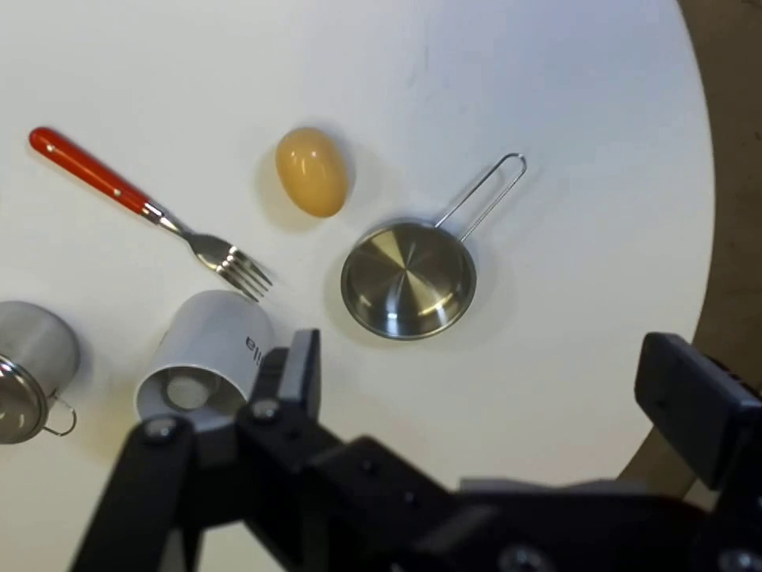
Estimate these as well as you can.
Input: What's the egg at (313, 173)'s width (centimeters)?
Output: Just about 4.4cm.
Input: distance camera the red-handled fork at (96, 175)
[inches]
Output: About 15.9in.
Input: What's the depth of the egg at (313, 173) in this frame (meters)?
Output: About 0.376m from the camera.
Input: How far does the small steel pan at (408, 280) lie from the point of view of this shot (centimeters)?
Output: Estimated at 42.7cm.
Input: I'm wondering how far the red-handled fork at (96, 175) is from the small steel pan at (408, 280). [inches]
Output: 9.1in or so.
